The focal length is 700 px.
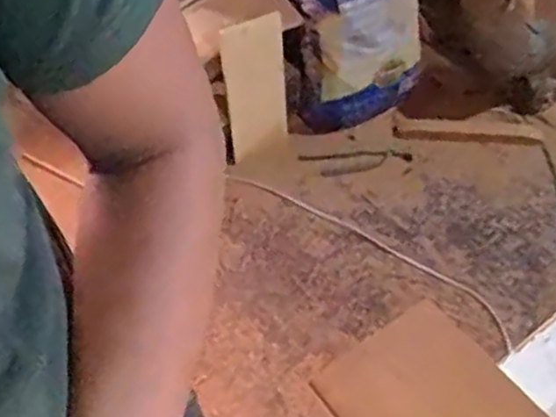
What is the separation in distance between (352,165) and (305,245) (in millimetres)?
349

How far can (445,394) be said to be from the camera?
2.082 ft

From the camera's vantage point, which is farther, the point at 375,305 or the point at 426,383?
the point at 375,305

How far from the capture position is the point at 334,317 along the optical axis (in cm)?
156.6

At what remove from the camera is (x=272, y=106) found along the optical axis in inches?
72.84

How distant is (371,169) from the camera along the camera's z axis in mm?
1916

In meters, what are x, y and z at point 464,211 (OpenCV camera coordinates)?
(0.466, 0.003, 1.797)

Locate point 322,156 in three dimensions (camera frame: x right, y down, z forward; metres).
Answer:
(0.122, -0.146, 1.943)

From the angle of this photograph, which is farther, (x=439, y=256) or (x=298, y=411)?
(x=439, y=256)

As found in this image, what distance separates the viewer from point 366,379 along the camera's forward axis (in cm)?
64.4

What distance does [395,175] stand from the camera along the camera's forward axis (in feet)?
6.25

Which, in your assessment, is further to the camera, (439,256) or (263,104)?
(263,104)

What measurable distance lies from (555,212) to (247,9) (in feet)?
3.03

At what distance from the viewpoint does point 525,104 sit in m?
2.04

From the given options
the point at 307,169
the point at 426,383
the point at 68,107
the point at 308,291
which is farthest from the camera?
the point at 307,169

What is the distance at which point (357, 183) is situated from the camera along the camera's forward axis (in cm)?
189.3

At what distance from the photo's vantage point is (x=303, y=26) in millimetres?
1828

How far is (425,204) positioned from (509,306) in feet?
1.13

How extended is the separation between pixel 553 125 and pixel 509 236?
42.4 centimetres

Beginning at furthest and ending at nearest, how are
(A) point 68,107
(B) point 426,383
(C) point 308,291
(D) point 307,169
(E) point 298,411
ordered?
(D) point 307,169 > (C) point 308,291 > (E) point 298,411 > (B) point 426,383 > (A) point 68,107

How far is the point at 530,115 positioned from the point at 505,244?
492mm

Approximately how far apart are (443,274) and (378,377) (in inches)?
41.30

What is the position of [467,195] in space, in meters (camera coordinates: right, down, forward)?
(0.481, -0.037, 1.818)
